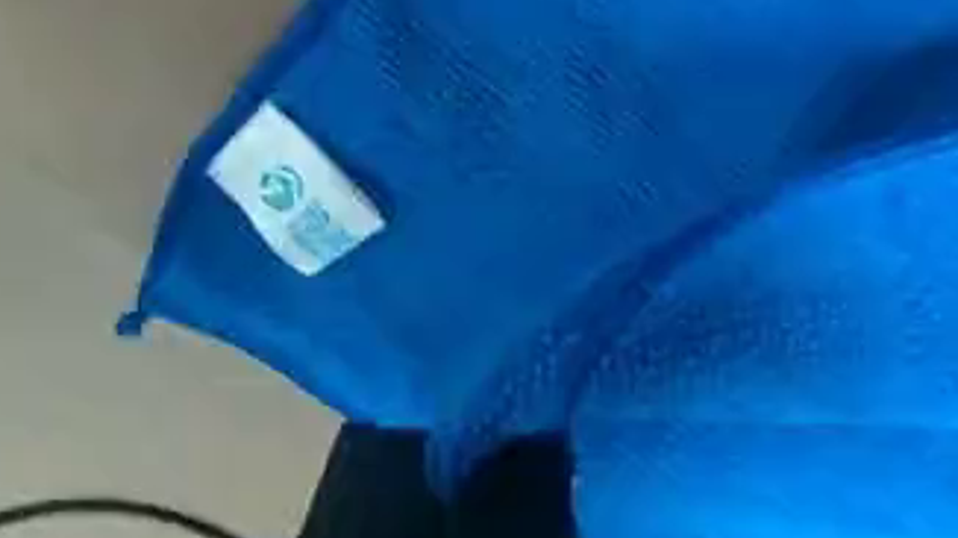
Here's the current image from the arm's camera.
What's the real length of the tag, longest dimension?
roughly 0.034 meters
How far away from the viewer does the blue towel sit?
roughly 0.208 meters
